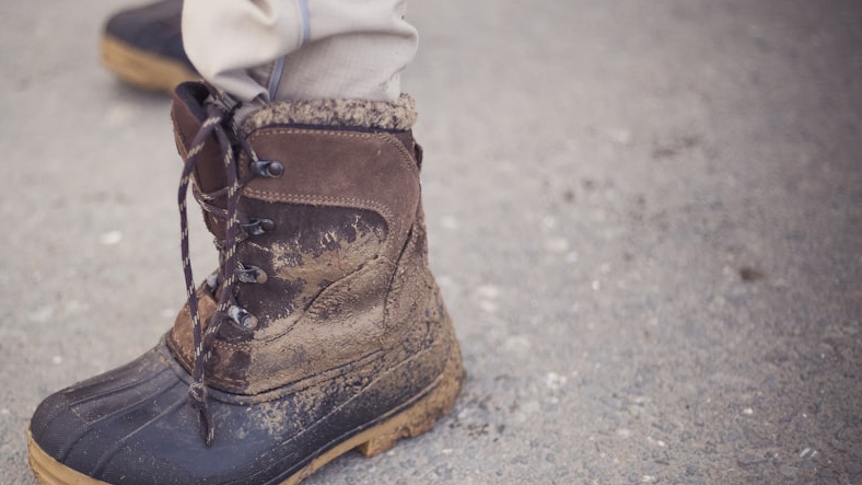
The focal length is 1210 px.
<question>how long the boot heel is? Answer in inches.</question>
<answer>In real life, the boot heel is about 3.6 in long.</answer>
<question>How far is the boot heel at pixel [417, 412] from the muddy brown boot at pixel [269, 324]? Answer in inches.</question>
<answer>distance from the boot heel at pixel [417, 412] to the muddy brown boot at pixel [269, 324] is roughly 5.7 in</answer>
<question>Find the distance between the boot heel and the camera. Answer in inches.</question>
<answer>The range from the camera to the boot heel is 34.3 in.</answer>
